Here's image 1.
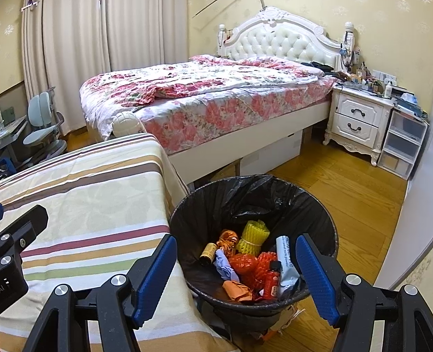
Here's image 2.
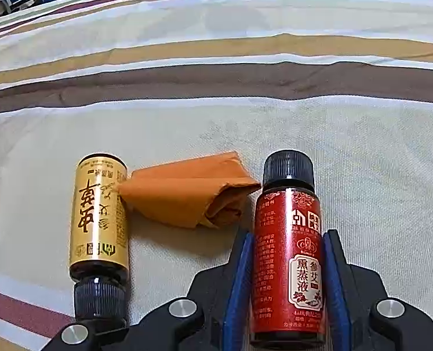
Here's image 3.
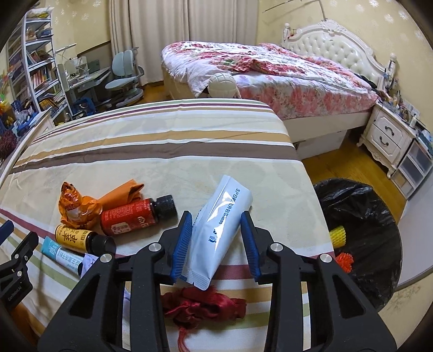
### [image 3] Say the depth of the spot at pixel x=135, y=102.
193.1 centimetres

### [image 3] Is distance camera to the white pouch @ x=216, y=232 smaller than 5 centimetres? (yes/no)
no

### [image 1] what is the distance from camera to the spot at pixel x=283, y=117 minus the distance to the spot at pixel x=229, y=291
90.8 centimetres

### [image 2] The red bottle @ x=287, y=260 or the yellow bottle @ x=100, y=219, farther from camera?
the yellow bottle

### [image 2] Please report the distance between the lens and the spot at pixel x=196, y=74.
20.3 centimetres

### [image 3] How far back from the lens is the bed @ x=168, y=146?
21.4 centimetres

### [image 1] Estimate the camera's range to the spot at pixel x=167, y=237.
10.8 centimetres

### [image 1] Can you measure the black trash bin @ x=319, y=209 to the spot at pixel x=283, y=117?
99.6 centimetres

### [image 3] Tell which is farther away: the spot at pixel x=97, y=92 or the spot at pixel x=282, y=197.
the spot at pixel x=97, y=92

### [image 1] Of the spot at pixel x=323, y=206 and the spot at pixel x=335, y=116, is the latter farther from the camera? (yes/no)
yes

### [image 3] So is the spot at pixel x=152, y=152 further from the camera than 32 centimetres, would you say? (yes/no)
no

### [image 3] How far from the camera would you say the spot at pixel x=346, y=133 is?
121.2 centimetres

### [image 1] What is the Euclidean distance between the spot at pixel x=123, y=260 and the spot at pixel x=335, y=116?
182.2 centimetres

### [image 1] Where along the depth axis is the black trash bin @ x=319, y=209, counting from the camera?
33.4 centimetres

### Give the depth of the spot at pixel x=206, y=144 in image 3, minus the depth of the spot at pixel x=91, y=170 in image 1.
-13.4 centimetres

